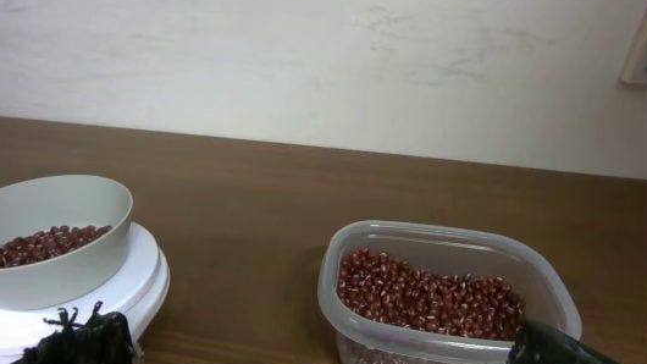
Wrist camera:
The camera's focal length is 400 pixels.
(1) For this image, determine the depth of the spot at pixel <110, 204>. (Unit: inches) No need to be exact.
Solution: 13
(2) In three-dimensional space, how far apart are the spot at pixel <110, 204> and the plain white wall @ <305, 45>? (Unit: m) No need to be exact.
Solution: 0.35
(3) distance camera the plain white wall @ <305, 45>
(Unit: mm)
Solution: 568
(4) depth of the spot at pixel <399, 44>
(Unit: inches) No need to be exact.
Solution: 22
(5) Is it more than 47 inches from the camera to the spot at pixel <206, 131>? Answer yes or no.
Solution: no
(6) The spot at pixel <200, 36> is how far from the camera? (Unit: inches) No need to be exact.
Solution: 23
